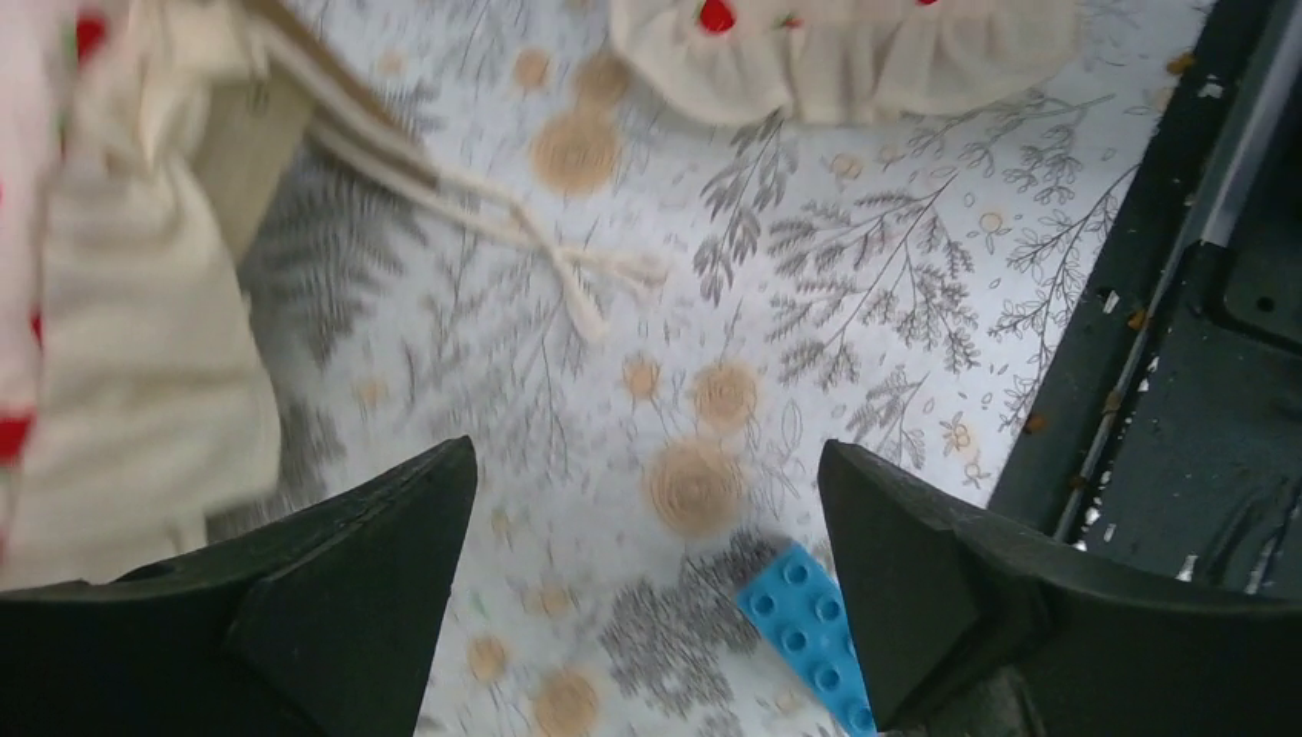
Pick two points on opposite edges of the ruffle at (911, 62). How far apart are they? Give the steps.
Physical size ≈ 18.5 cm
Endpoints: (627, 62), (1066, 62)
Apparent size = 1066 - 627 = 439 px
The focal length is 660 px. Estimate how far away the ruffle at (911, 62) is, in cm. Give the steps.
Distance = focal length · physical size / apparent size = 660 · 18.5 / 439 = 27.8 cm
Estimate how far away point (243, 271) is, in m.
0.341
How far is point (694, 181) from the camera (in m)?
0.312
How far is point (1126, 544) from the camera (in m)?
0.252
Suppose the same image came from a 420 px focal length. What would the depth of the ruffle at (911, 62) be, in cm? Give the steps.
Distance = focal length · physical size / apparent size = 420 · 18.5 / 439 = 17.7 cm
